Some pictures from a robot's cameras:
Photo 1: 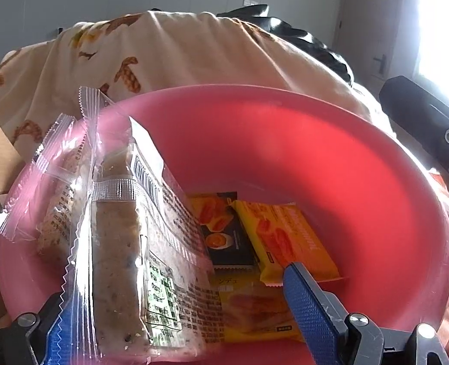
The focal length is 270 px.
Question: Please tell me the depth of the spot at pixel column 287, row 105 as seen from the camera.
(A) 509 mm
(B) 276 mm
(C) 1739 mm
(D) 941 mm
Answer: (B) 276 mm

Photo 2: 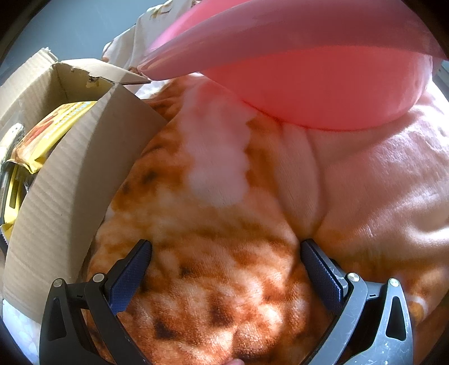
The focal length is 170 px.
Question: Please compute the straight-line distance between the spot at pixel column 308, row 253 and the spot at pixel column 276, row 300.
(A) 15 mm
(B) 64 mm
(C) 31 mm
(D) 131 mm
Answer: (C) 31 mm

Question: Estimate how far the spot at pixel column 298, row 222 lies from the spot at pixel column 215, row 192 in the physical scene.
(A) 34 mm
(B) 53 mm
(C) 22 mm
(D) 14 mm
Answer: (B) 53 mm

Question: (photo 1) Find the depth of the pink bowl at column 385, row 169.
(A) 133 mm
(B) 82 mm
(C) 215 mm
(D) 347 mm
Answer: (C) 215 mm

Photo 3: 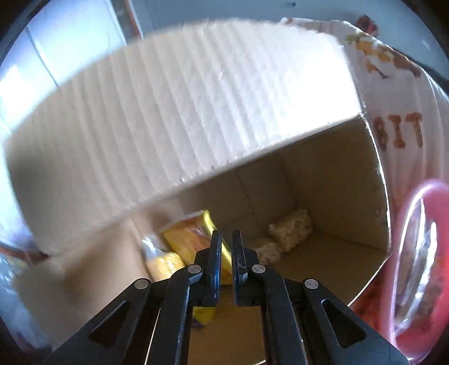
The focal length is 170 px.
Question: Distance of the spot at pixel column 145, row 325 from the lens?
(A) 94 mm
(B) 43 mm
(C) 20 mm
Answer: (B) 43 mm

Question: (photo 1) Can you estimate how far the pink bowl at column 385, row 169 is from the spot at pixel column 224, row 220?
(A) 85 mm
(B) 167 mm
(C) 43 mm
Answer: (B) 167 mm

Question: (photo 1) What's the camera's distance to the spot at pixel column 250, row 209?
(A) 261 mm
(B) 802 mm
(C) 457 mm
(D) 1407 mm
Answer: (A) 261 mm

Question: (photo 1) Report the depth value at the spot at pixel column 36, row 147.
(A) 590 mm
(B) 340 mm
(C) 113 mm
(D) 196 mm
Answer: (B) 340 mm

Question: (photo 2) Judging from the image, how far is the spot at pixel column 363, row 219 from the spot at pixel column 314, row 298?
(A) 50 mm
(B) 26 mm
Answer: (A) 50 mm

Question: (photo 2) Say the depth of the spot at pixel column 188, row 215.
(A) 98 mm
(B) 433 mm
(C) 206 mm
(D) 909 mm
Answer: (A) 98 mm

